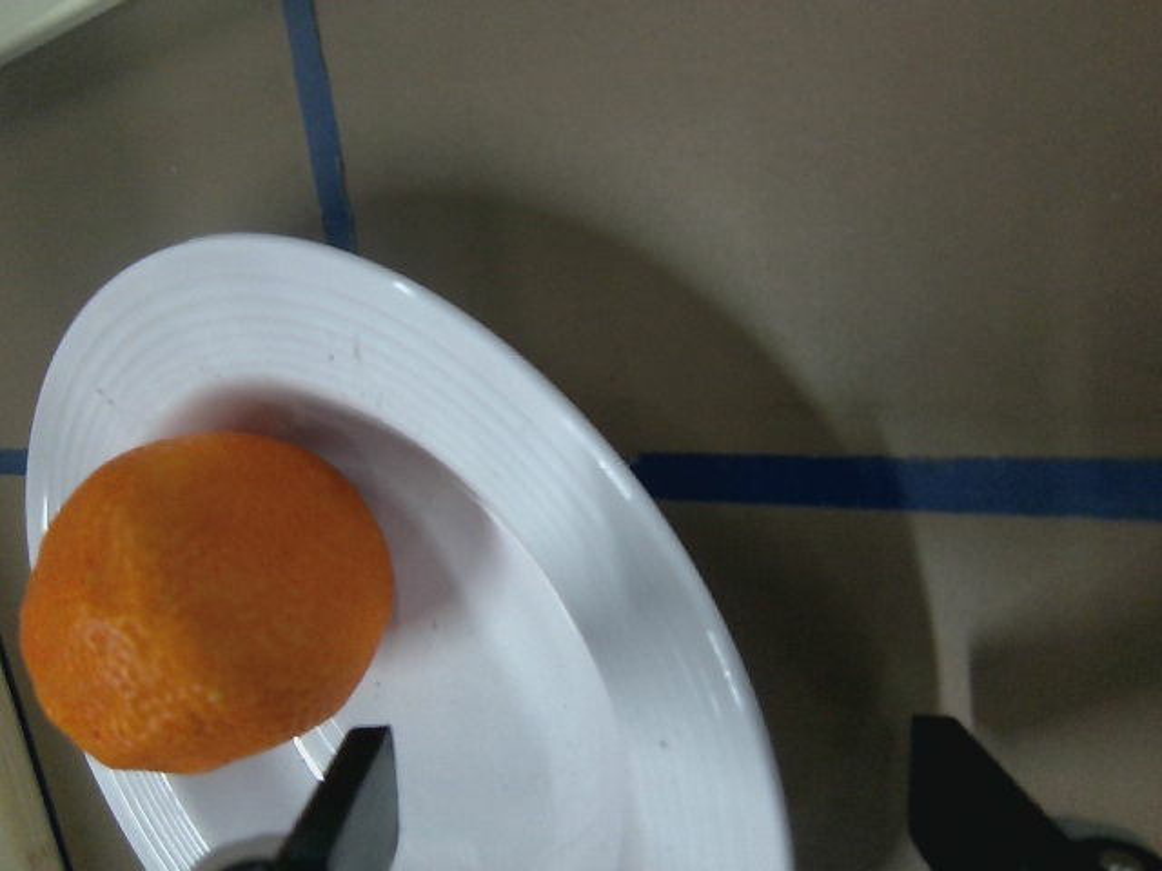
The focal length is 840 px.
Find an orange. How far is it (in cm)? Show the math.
Location: (207, 608)
Endpoints: (147, 444), (259, 749)
Apparent span = √((259 - 147)² + (749 - 444)²) = 325 px
Physical span ≈ 6.4 cm
Distance from the camera = focal length · physical span / apparent span = 840 · 6.4 / 325 = 16.5 cm
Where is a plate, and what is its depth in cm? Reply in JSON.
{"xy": [558, 685], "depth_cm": 18.2}
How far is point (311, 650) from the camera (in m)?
0.16
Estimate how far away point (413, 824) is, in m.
0.22
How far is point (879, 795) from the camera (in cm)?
15.9
